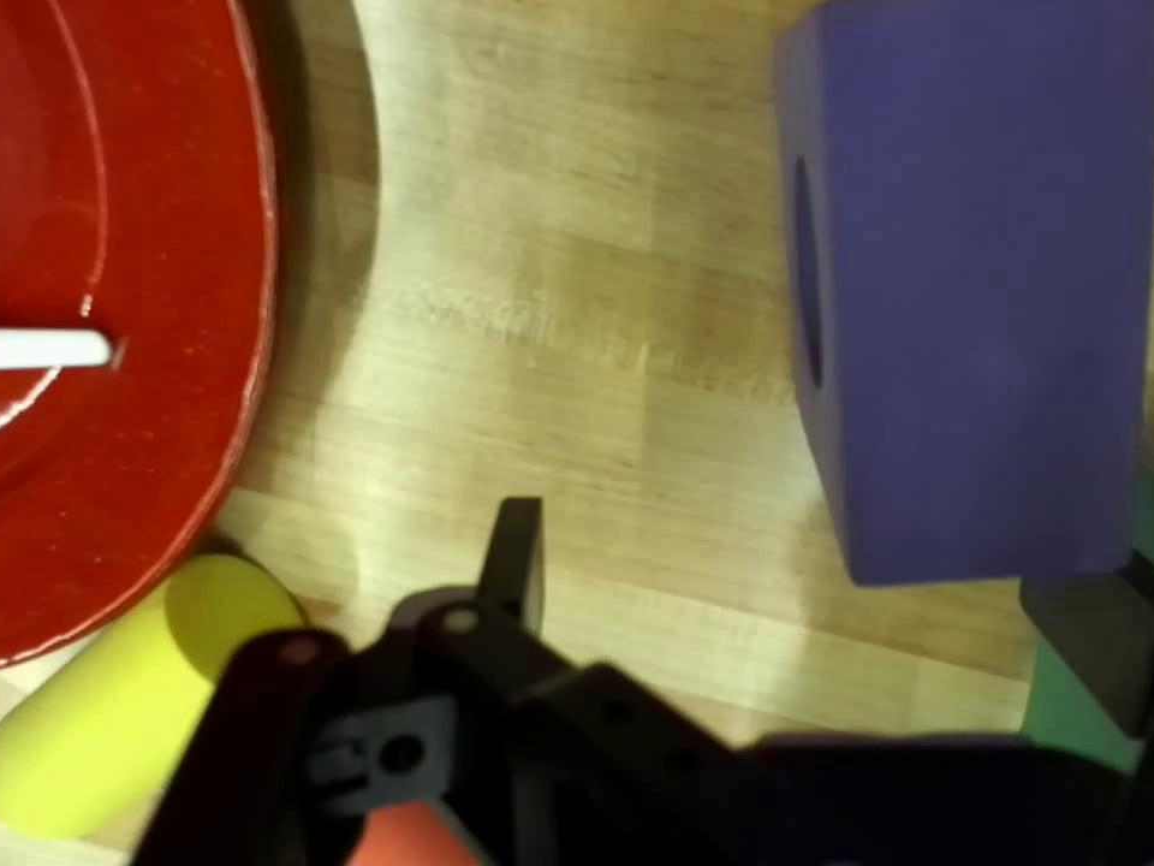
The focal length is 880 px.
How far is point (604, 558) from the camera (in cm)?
21.1
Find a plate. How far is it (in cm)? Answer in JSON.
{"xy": [185, 239], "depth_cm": 17.8}
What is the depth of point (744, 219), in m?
0.180
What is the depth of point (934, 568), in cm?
12.0
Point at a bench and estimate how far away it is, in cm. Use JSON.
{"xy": [528, 312], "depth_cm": 19.2}
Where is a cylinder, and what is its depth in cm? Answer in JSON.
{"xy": [76, 752], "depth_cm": 20.1}
